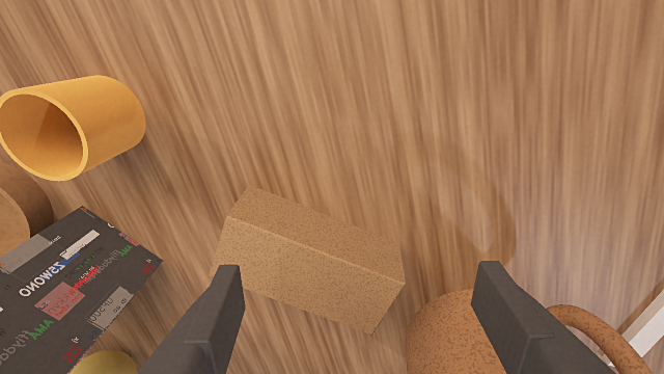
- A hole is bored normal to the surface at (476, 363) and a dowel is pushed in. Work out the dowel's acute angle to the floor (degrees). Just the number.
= 2
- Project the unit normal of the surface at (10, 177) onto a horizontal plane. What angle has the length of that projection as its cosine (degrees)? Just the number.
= 5
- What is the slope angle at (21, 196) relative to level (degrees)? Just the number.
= 87
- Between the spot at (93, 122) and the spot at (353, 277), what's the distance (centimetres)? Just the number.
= 13.2
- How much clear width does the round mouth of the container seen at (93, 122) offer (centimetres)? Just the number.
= 3.5
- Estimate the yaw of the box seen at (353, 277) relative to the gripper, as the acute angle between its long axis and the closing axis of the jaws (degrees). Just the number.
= 22
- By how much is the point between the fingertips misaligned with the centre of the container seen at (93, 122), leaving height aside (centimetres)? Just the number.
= 13.9
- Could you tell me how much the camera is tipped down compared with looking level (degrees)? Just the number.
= 65
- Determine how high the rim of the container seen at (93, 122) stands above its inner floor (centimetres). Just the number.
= 3.5
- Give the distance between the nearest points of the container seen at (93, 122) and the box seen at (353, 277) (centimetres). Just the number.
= 6.0
